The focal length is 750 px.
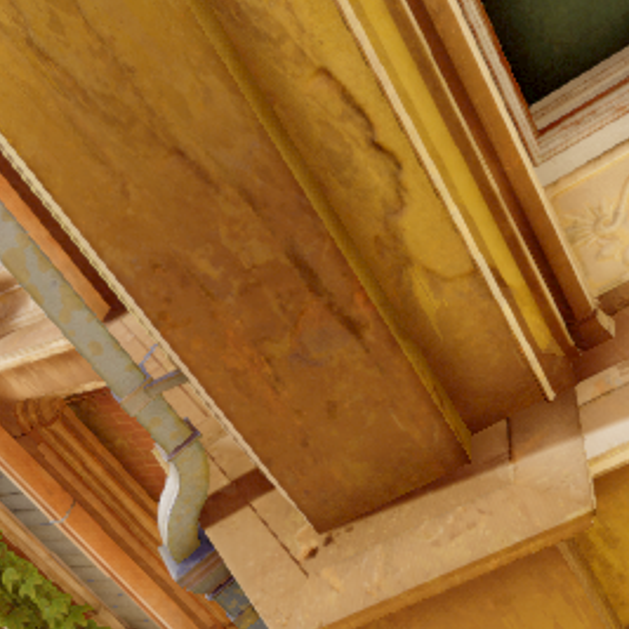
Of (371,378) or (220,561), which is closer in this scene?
(371,378)

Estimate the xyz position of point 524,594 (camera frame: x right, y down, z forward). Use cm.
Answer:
(59, 84, 238)

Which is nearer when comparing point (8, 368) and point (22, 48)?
point (22, 48)

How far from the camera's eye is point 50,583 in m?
8.39

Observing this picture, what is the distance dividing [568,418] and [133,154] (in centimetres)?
141

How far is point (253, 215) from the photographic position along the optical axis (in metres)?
1.86

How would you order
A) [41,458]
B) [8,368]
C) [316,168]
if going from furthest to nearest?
[41,458], [8,368], [316,168]

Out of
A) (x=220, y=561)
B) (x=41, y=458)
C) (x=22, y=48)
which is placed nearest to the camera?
(x=22, y=48)

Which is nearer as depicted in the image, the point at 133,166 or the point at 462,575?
the point at 133,166

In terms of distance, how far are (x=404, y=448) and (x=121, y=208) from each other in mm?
1072

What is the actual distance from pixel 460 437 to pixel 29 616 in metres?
8.35

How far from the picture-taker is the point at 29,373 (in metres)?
5.65

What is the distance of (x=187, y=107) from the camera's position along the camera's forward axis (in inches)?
67.5

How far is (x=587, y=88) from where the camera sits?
241cm

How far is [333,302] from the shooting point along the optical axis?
79.1 inches

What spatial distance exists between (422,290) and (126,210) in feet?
2.75

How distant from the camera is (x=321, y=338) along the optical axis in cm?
205

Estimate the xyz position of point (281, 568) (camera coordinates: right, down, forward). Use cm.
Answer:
(-11, 79, 232)

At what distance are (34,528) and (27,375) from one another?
339 centimetres

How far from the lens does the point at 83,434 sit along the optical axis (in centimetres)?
656

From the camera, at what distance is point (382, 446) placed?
2.25 m

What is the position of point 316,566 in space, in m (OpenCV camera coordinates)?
(0.00, 0.76, 2.27)

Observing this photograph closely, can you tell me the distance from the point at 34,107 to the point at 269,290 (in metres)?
0.73
